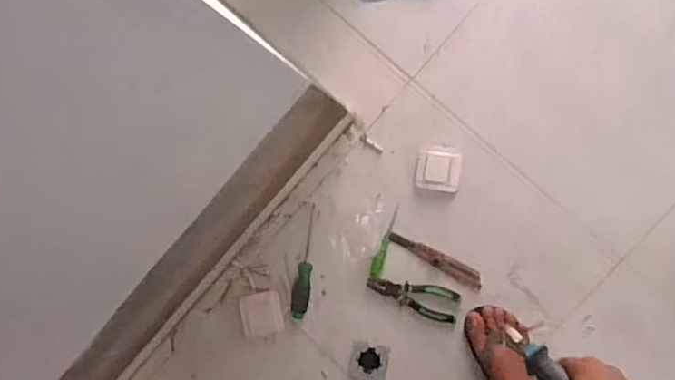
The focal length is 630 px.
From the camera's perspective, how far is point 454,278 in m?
1.220

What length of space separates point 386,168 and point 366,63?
211mm

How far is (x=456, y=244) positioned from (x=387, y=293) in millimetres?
167

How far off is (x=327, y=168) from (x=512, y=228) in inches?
15.09

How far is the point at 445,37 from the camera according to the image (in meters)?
1.232

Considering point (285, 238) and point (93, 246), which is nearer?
point (93, 246)

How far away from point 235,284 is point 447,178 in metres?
0.479

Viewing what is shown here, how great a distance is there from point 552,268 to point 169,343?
795 millimetres

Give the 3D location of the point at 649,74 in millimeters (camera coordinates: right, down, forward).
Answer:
(608, -225, 1234)

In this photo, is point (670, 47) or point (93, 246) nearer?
point (93, 246)

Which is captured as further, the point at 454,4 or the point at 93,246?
the point at 454,4

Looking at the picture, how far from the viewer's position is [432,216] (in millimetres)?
1247

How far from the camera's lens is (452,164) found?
1.223 meters

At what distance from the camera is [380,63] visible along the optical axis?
1.235m

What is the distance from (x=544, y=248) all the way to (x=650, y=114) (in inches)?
13.00

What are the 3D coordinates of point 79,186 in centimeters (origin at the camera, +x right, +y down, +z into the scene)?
(-27.5, -0.4, 67.0)

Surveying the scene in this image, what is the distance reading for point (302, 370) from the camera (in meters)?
1.288

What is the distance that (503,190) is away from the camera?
1234 millimetres

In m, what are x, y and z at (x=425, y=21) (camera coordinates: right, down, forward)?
(0.173, -0.329, 1.230)

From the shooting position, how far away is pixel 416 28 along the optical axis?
1.228 m

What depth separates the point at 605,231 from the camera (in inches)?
49.49
